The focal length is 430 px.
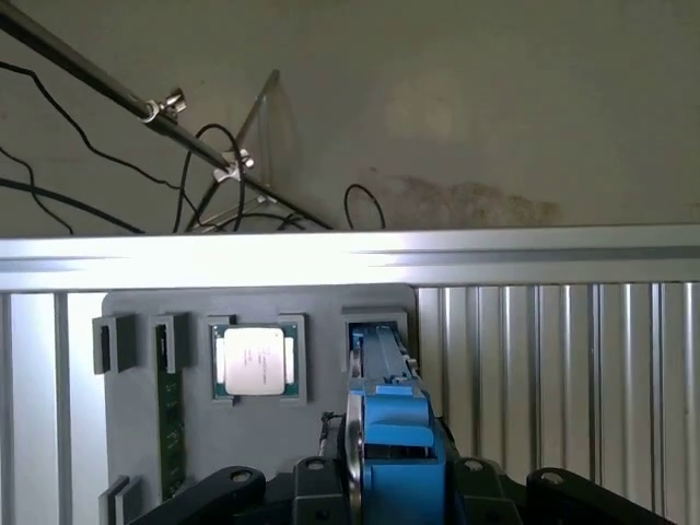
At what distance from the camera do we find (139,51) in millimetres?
1161

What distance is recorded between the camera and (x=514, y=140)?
3.686ft

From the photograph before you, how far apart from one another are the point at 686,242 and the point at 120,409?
390mm

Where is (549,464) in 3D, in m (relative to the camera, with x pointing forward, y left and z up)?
(0.284, -0.134, -0.131)

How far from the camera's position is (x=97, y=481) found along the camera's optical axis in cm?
29.0

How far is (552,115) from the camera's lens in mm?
1122

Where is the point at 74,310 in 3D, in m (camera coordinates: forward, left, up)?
(0.292, 0.188, -0.029)

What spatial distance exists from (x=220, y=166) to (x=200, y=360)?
50.9cm

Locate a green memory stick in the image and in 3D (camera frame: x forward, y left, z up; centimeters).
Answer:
(166,427), at (26.3, 11.2, -9.8)

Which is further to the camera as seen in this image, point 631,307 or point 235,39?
point 235,39

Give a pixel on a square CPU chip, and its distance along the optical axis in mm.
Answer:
(255, 358), 267 mm

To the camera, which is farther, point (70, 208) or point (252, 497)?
point (70, 208)

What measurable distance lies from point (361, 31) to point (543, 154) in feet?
1.908

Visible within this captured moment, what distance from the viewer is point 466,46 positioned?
3.720ft

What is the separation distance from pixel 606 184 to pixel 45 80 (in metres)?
1.543

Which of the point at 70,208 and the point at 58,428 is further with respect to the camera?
the point at 70,208

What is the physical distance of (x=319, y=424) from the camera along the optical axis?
0.281 metres

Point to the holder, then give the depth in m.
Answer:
[272, 448], 0.283 m

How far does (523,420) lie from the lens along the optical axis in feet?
0.934

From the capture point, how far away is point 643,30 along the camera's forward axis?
3.664 ft
